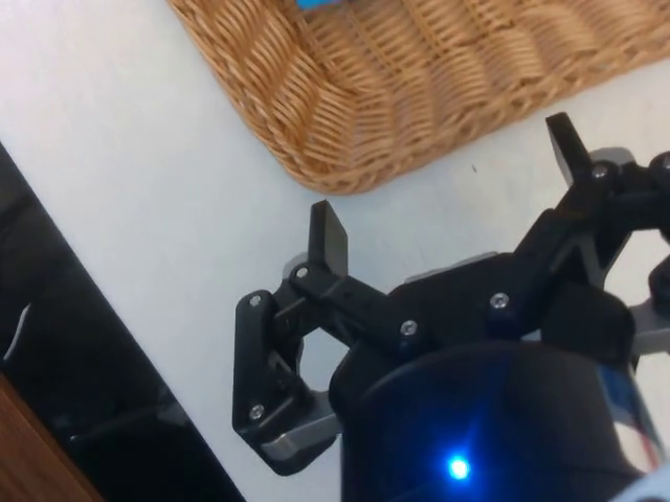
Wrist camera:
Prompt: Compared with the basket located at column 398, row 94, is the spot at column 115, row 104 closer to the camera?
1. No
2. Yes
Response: 1.

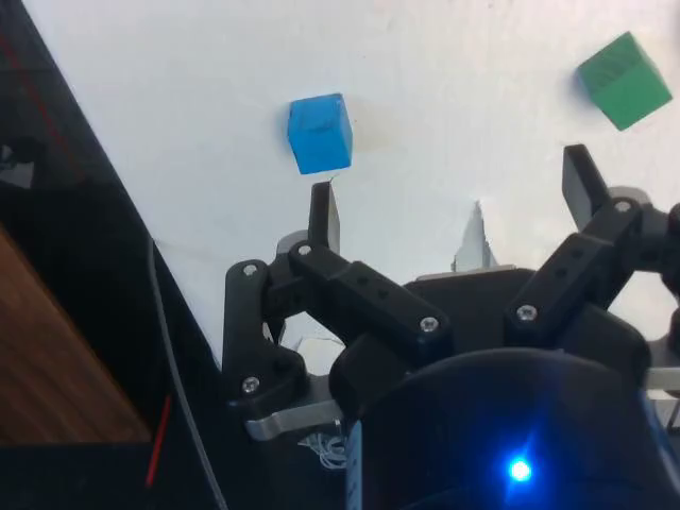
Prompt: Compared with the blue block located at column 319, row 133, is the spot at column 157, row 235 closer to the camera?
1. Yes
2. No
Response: 2.

